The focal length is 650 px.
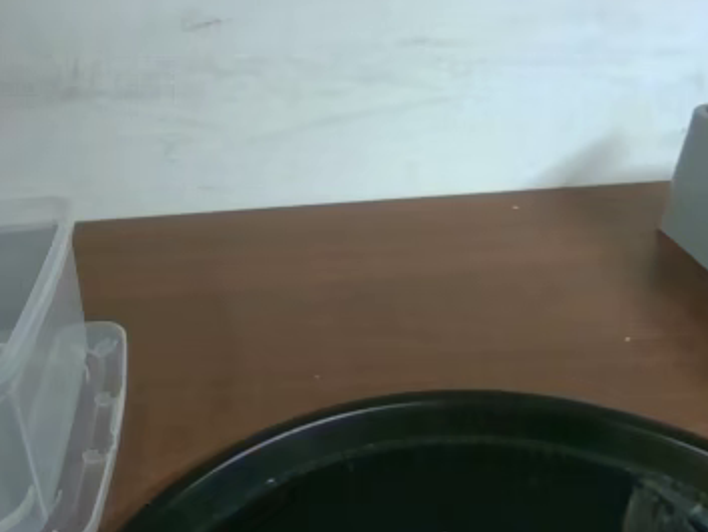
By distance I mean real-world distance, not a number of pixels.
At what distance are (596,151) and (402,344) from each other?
34.5cm

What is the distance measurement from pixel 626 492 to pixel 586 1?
43.9 cm

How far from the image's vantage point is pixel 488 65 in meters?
0.596

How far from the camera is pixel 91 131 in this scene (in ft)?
1.851

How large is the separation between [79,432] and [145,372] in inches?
2.66

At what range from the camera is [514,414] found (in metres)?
0.345

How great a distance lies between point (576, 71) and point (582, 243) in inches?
6.74

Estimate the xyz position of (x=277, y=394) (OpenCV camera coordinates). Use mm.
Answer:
(-45, 76, 379)

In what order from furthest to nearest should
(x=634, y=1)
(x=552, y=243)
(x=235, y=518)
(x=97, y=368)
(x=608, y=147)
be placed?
(x=608, y=147), (x=634, y=1), (x=552, y=243), (x=97, y=368), (x=235, y=518)

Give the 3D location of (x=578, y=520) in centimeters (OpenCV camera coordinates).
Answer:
(10.1, 11.5, 29.6)

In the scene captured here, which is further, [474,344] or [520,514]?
[474,344]

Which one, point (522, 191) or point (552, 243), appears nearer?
point (552, 243)

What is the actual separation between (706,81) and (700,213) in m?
0.189

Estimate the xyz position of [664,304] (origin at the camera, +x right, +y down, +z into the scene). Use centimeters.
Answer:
(21.6, 2.7, 46.7)

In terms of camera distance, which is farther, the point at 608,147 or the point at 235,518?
the point at 608,147

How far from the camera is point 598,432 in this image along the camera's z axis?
33.5cm

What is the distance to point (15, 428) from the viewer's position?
25.1 centimetres

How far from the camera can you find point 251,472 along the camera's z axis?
309 millimetres

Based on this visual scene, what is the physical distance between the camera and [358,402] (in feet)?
1.136

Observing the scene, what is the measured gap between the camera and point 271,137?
59.4cm

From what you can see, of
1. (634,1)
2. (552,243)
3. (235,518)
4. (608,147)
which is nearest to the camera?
(235,518)

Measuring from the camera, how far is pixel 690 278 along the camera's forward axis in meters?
0.499

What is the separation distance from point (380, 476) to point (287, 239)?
0.279m
